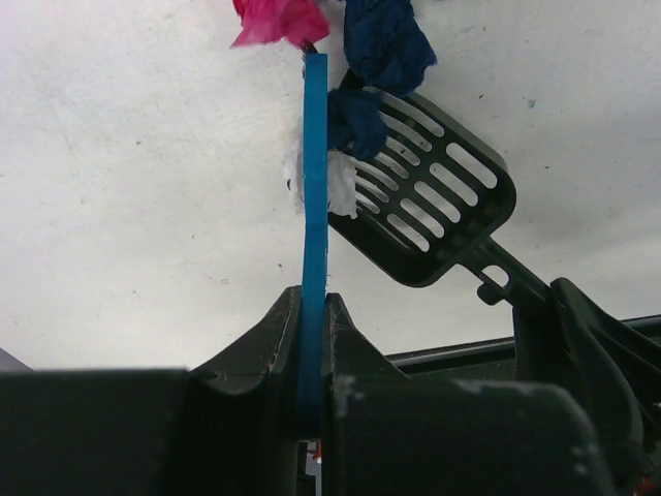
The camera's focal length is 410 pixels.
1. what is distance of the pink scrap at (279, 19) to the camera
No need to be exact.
19 centimetres
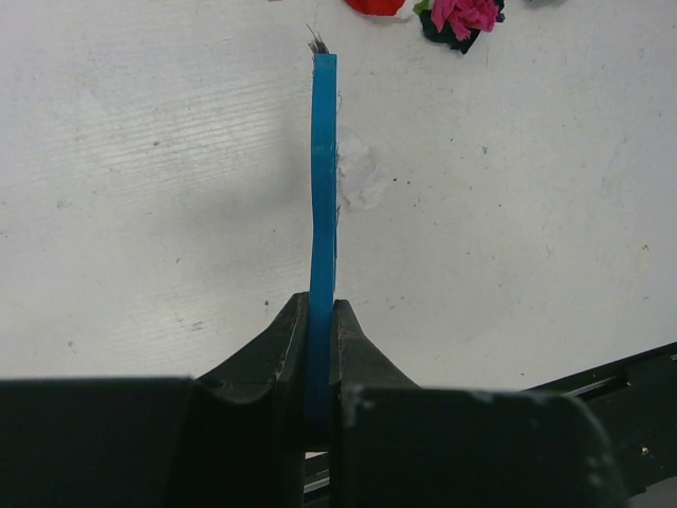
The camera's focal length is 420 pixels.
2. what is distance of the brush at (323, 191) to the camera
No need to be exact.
13 centimetres
